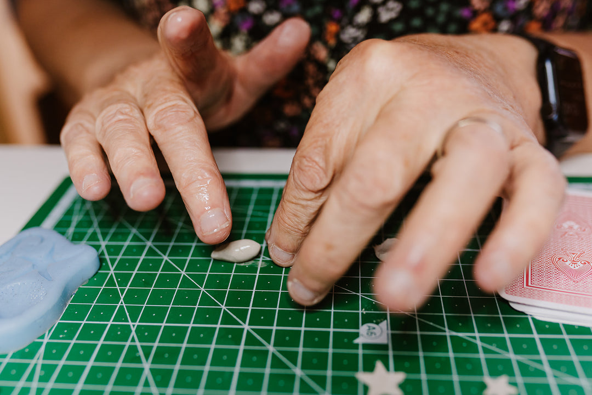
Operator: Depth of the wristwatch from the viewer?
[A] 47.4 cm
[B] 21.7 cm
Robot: [B]
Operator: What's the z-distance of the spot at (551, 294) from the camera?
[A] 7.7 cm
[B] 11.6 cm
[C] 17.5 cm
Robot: [C]
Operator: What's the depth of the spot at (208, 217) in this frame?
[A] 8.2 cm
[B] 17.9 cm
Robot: [B]
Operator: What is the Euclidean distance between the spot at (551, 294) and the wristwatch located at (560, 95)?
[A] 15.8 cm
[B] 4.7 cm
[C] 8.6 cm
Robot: [C]
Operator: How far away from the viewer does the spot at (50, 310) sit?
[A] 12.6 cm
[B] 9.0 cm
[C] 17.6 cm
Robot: [C]
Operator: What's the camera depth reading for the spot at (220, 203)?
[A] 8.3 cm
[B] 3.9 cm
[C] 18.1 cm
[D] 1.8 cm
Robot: [C]
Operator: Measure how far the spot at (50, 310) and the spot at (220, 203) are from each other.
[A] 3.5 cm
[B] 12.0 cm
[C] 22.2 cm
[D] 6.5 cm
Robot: [D]
